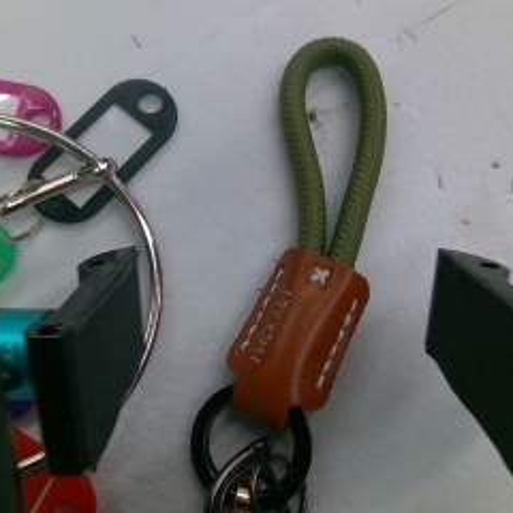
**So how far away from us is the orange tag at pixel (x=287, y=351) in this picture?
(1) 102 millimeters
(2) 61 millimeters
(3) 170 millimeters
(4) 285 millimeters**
(1)

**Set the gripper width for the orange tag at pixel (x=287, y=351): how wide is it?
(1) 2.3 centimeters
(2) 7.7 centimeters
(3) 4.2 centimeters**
(1)

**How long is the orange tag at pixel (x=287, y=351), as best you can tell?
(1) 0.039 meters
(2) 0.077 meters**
(1)

